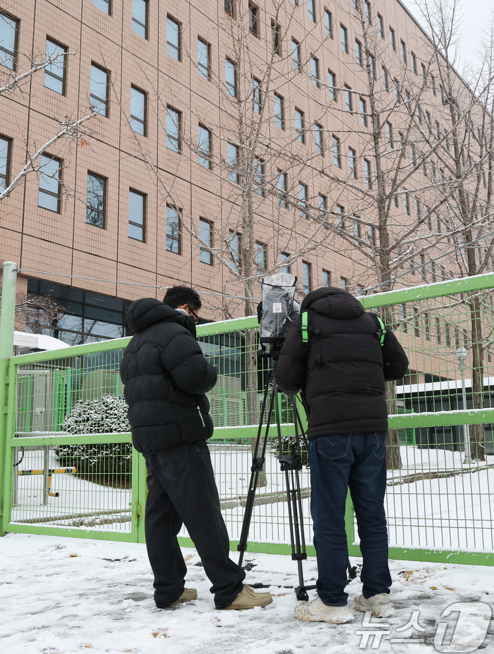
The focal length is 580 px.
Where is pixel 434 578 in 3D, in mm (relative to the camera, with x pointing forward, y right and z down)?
(4011, 1291, 1729)

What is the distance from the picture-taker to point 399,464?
4.37 m

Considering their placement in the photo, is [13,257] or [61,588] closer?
[61,588]

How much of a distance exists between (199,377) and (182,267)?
20.0 meters

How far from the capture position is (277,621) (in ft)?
10.8

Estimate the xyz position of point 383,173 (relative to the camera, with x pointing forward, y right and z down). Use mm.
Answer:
(12815, 2991, -3387)

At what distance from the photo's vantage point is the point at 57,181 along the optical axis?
1949 cm

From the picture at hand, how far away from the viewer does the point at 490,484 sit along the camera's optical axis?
4.03 m

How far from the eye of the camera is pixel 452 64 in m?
14.0

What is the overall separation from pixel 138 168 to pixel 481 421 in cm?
2028

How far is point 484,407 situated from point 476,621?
1535 millimetres

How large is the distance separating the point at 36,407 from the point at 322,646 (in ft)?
16.3

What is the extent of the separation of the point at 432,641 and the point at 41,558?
389 centimetres

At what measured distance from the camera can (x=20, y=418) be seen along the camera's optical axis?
705 cm

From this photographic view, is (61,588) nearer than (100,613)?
No

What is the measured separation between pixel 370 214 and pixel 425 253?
2805 mm

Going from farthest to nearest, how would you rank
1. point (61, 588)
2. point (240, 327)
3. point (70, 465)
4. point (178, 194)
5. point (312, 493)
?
1. point (178, 194)
2. point (70, 465)
3. point (240, 327)
4. point (61, 588)
5. point (312, 493)

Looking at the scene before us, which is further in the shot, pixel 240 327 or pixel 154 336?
pixel 240 327

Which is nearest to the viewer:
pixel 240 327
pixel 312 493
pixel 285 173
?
pixel 312 493

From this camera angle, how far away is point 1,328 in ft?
23.6

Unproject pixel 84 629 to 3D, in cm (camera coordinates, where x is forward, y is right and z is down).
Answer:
(325, -91, 169)

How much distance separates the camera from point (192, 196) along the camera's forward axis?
77.7ft

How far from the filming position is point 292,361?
11.4ft
